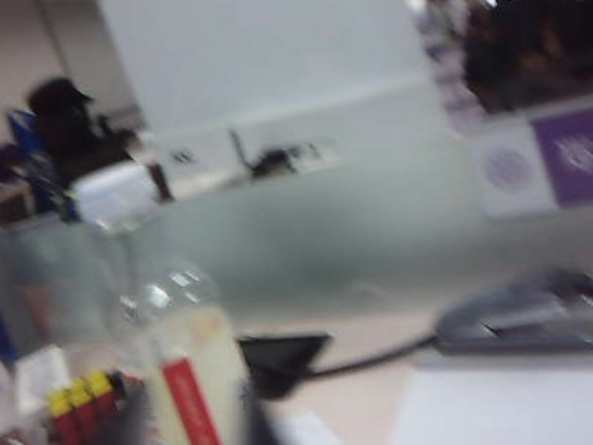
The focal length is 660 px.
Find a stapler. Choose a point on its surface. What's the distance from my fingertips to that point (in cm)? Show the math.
Where the fingertips would meet: pixel (193, 386), depth ≈ 9.6 cm
Stapler: pixel (542, 313), depth ≈ 51.7 cm
Forward = object depth − fingertip depth = 51.7 − 9.6 = 42.1 cm
Right of the fingertips ≈ 23.3 cm
Down from the fingertips ≈ 10.6 cm
Straight-line distance = √(forward² + right² + down²) = √(42.1² + 23.3² + 10.6²) = 49.3 cm
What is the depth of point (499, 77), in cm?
294.0
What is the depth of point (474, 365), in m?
0.541
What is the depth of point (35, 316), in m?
0.970
